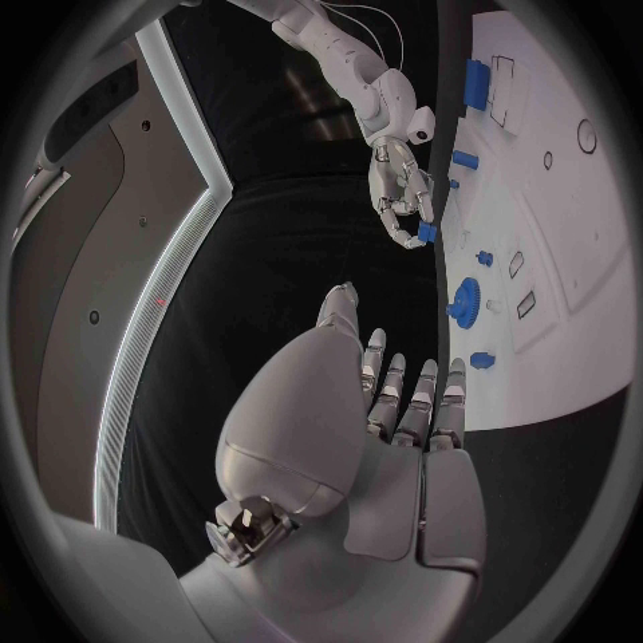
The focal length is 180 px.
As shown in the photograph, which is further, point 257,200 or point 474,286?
point 257,200

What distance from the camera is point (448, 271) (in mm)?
302

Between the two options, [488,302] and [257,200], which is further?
[257,200]

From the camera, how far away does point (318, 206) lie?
1016mm

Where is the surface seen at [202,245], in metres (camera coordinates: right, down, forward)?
(-0.990, -0.499, 1.256)

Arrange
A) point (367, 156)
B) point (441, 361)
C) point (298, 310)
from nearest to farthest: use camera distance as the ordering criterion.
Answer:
point (441, 361)
point (298, 310)
point (367, 156)

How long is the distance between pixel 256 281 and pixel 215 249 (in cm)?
59.1

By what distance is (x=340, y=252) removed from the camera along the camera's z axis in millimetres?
802

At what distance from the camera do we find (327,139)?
1.032 m

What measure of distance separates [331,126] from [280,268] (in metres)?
0.867

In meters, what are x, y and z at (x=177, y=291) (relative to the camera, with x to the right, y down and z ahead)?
(-1.097, -0.186, 1.106)

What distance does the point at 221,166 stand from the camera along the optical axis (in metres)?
1.329

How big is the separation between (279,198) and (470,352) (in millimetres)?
1352

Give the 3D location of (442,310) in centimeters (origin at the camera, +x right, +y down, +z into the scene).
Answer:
(22.8, -1.9, 31.5)

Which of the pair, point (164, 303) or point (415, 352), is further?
point (164, 303)

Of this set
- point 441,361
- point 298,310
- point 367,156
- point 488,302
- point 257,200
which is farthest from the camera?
point 257,200

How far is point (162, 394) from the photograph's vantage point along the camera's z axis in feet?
2.550

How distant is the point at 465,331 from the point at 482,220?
0.403 ft

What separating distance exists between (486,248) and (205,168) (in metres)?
1.895

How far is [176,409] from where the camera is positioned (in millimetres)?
725

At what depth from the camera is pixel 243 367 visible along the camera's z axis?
0.712m

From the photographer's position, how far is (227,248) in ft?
3.664

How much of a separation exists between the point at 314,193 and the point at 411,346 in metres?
0.987
